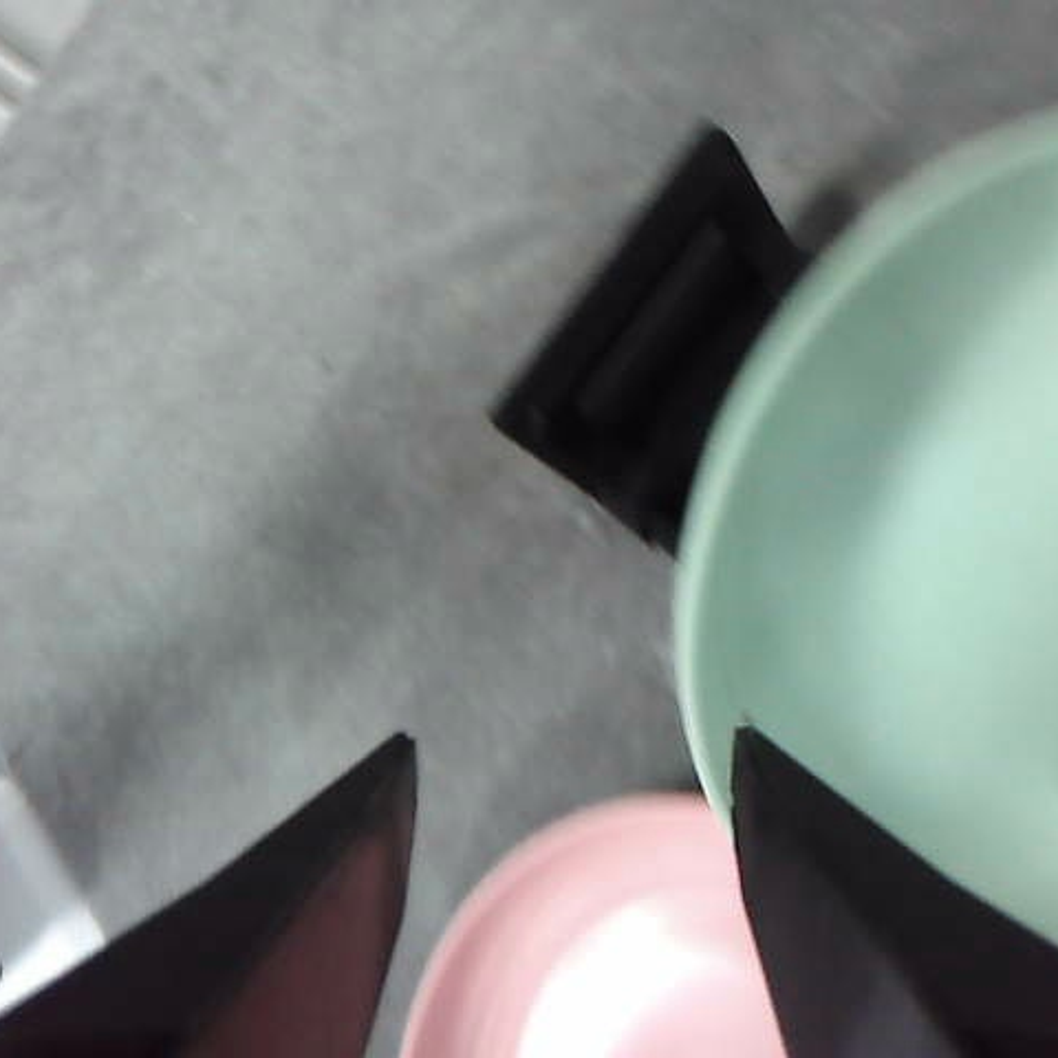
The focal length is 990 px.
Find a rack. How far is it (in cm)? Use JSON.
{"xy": [649, 364], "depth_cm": 33.0}
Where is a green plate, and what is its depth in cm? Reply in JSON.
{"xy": [970, 530], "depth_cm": 24.6}
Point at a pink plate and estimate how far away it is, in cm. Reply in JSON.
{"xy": [598, 946], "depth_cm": 33.6}
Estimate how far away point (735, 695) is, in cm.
23.1
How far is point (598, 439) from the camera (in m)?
0.34
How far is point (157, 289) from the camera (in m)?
0.53
